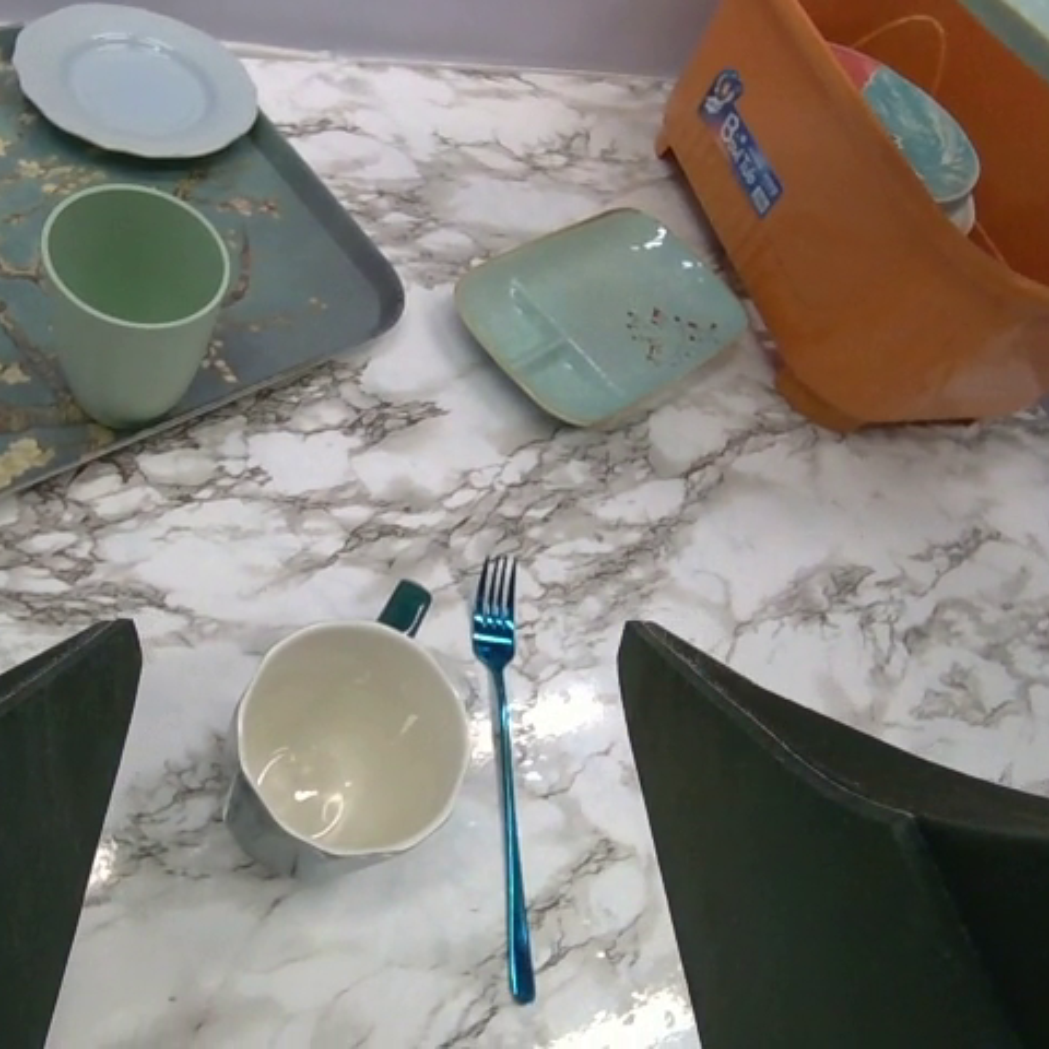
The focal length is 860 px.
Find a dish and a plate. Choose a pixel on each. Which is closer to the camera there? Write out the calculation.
Dish: pixel (925, 132), depth ≈ 67.5 cm
Plate: pixel (134, 81), depth ≈ 55.7 cm
Comparison: 55.7 < 67.5
Closer to the camera: plate
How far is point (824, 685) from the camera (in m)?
0.51
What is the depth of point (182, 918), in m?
0.35
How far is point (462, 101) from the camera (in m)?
0.68
